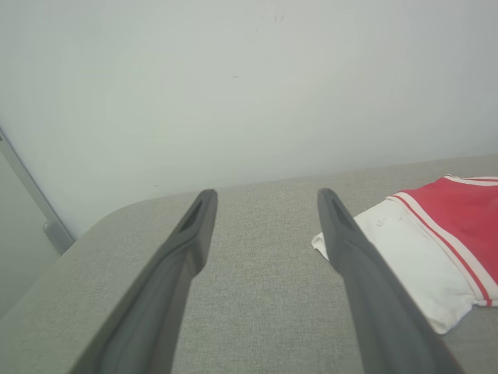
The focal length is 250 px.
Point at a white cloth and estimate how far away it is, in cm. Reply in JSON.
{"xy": [435, 283], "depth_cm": 20.4}
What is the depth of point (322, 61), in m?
0.510
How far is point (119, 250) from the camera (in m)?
0.337
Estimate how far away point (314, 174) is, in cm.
63.4
